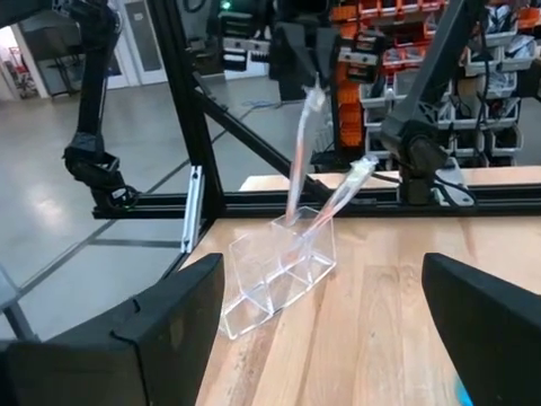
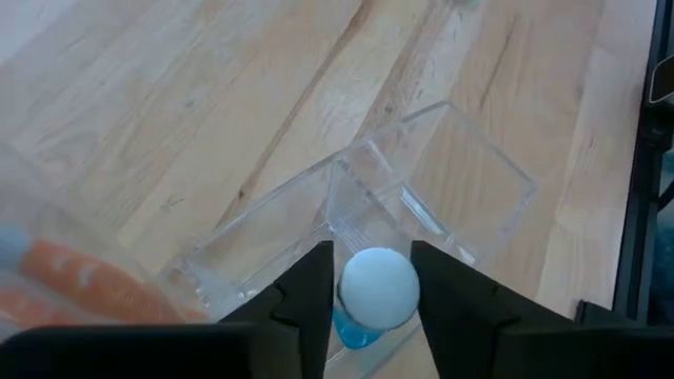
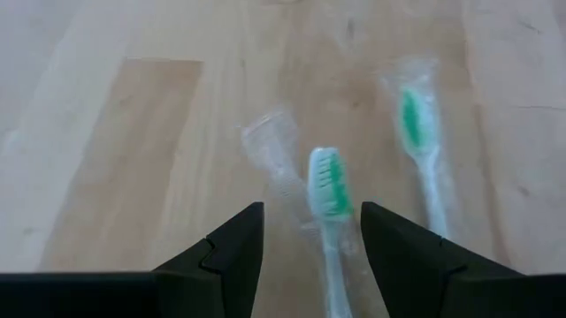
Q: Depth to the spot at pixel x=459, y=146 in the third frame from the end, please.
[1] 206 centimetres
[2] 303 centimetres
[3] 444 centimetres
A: 1
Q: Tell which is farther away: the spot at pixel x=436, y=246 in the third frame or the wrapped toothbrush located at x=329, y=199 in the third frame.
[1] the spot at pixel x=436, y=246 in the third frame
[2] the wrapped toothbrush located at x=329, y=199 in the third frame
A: 2
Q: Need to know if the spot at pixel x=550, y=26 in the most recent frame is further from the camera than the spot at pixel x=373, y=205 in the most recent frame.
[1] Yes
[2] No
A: 1
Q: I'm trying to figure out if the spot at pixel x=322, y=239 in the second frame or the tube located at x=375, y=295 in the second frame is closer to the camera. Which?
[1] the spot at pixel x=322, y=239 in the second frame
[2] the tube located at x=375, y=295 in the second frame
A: 2
